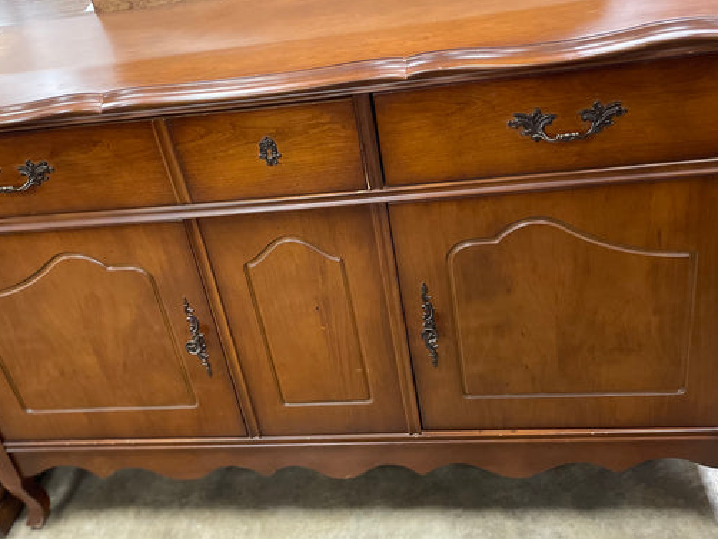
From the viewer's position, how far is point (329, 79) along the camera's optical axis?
963 mm

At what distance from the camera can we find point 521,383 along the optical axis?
1.25 metres

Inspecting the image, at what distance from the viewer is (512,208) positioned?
107 cm

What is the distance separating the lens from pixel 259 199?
1107 millimetres

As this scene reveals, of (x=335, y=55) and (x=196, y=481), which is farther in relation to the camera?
(x=196, y=481)

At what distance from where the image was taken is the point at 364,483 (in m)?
1.55

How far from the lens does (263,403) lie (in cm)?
134

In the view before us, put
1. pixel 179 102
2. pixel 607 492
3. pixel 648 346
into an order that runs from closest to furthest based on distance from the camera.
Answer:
pixel 179 102 → pixel 648 346 → pixel 607 492

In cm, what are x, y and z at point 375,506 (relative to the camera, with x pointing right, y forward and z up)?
(3, 150, -46)

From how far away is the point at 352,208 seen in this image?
1.10 metres

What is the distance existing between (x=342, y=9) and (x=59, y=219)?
1.80ft

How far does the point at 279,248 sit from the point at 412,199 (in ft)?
0.73

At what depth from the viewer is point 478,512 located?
1458 millimetres

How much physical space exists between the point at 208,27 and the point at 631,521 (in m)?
1.12

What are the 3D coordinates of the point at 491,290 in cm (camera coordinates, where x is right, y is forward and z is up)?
(20, 116, -3)

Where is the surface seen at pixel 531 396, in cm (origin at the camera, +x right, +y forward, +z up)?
(28, 126, -21)

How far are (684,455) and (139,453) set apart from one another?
95 cm

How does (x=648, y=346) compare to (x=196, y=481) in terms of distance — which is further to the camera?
(x=196, y=481)

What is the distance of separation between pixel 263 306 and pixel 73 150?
0.37 meters

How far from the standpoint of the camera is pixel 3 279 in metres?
1.23

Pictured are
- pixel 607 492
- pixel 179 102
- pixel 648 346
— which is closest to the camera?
pixel 179 102

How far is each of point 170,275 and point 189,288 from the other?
0.04 m

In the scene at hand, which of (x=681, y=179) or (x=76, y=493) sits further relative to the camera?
(x=76, y=493)
